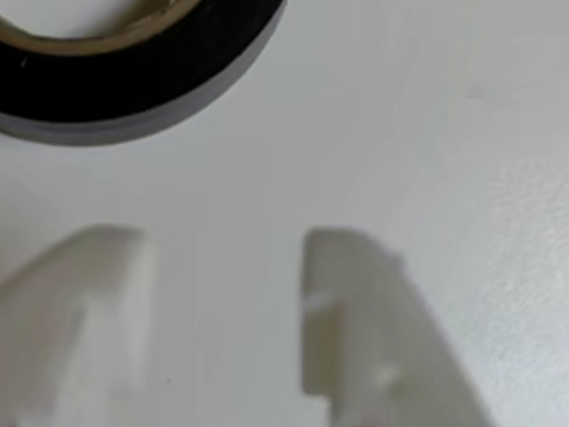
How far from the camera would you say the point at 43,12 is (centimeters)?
14.3 cm.
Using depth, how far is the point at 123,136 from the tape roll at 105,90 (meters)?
0.018 m.
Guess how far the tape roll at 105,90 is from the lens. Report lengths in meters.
0.132 m.
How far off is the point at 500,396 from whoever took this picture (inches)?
6.8 in.
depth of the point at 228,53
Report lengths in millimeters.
138 mm.
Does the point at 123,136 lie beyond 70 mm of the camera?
Yes.
